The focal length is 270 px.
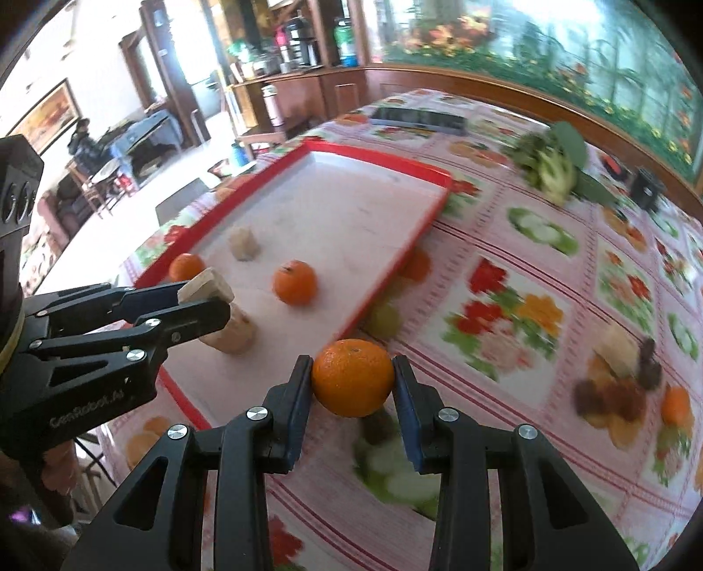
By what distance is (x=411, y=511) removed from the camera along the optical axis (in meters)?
0.11

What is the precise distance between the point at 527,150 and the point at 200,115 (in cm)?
373.2

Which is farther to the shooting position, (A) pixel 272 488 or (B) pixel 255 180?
(B) pixel 255 180

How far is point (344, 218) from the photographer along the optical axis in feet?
0.84

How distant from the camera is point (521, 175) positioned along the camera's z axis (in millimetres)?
282

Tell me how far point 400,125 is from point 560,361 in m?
0.41

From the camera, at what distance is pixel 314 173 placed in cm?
31.5

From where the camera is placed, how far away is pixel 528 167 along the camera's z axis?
27.9 centimetres

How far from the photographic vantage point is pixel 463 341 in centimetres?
17.1

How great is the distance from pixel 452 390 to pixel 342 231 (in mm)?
164

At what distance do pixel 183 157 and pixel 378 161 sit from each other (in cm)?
362.3

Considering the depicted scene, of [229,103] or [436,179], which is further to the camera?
[229,103]

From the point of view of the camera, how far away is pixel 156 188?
2319 millimetres

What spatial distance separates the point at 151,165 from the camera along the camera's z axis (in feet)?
8.93

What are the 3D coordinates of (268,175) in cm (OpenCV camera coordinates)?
(-10.0, -13.4, 29.8)

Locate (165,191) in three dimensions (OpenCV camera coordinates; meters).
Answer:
(-1.885, -0.969, 2.165)

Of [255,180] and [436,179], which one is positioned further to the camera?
[255,180]

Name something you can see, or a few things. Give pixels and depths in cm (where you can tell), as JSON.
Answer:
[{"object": "green fruit", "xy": [384, 319], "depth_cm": 17.1}, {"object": "orange", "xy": [676, 406]}]
